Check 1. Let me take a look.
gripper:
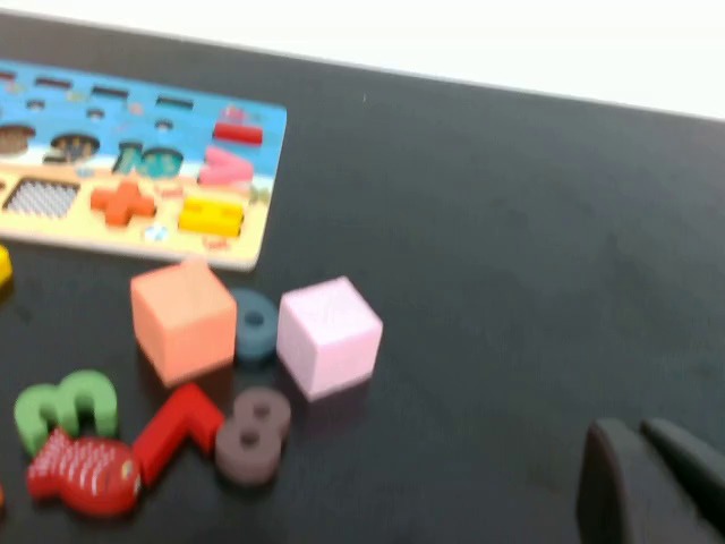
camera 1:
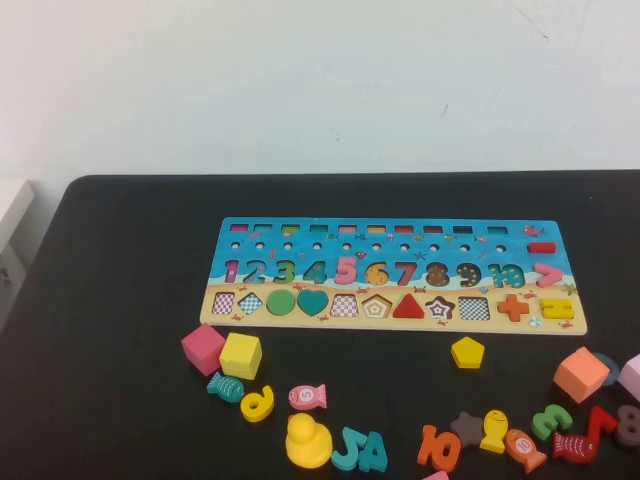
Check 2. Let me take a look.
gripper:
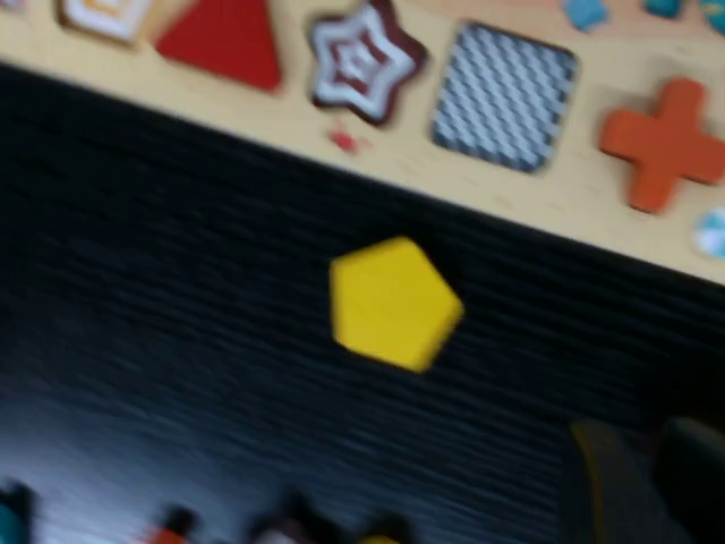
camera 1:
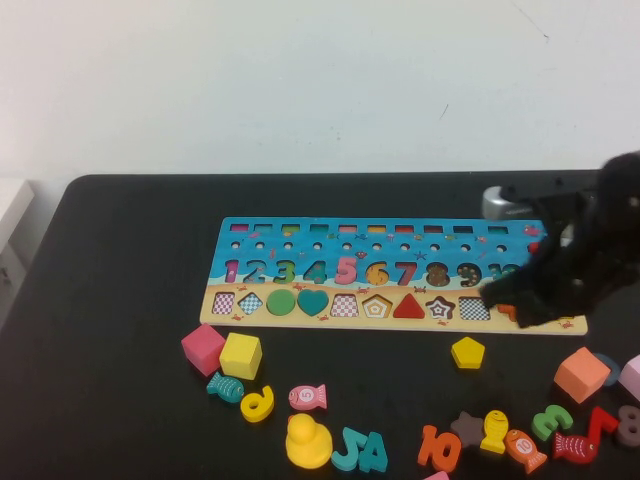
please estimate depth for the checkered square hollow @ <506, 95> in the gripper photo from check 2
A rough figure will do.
19 cm

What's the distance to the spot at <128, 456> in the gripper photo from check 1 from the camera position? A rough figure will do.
26 cm

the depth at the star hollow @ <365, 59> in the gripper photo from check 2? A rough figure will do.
19 cm

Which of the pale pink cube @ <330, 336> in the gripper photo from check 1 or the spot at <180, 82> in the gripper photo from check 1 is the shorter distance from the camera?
the pale pink cube @ <330, 336> in the gripper photo from check 1

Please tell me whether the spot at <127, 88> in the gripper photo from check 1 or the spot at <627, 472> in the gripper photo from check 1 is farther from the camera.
the spot at <127, 88> in the gripper photo from check 1

